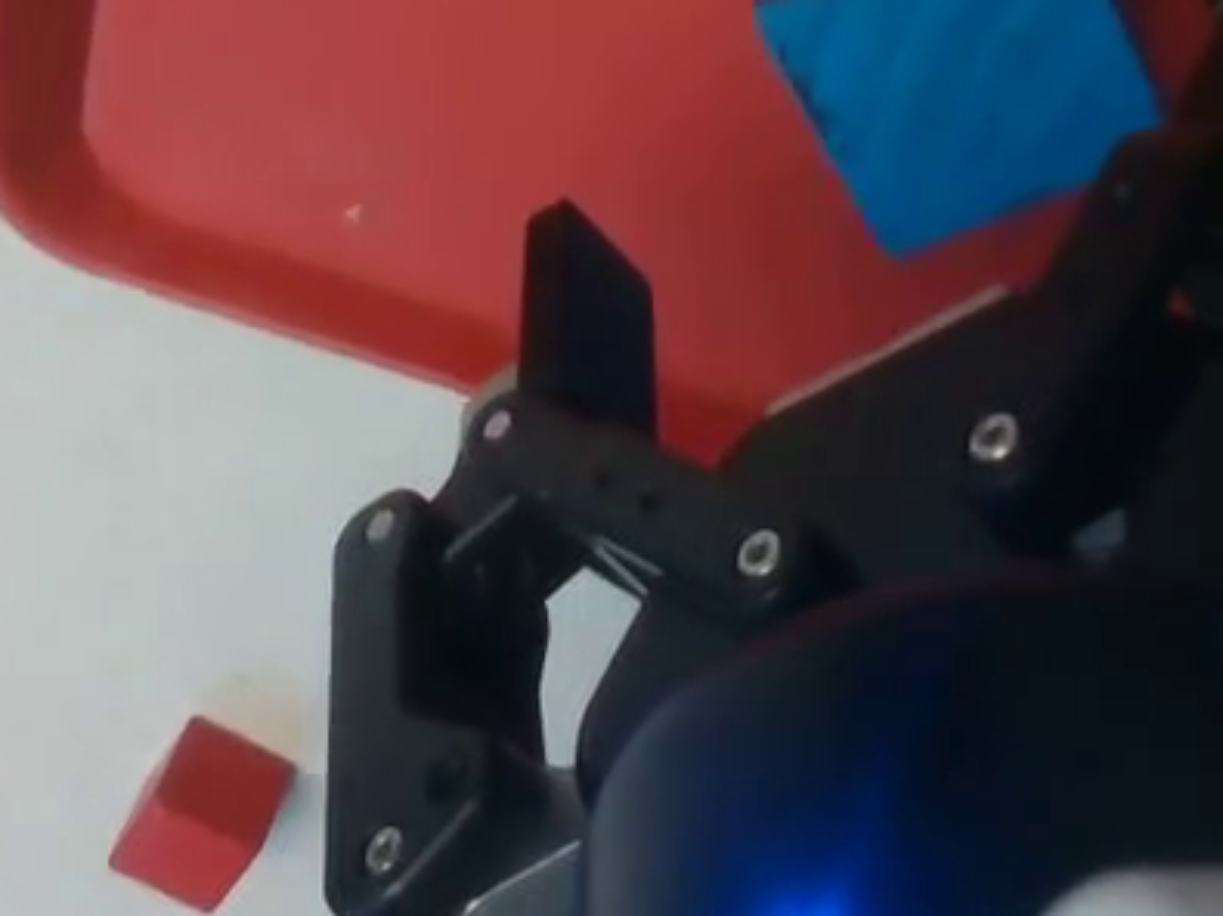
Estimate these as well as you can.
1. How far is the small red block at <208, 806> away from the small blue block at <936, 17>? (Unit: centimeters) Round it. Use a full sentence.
The straight-line distance between the small red block at <208, 806> and the small blue block at <936, 17> is 28 cm.
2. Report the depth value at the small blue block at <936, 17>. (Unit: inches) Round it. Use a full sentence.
The camera is separated from the small blue block at <936, 17> by 11 in.
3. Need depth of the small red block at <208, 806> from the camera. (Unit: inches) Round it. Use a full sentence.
The camera is separated from the small red block at <208, 806> by 18 in.
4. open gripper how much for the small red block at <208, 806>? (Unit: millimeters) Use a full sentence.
From the image, the width of the small red block at <208, 806> is estimated at 30 mm.
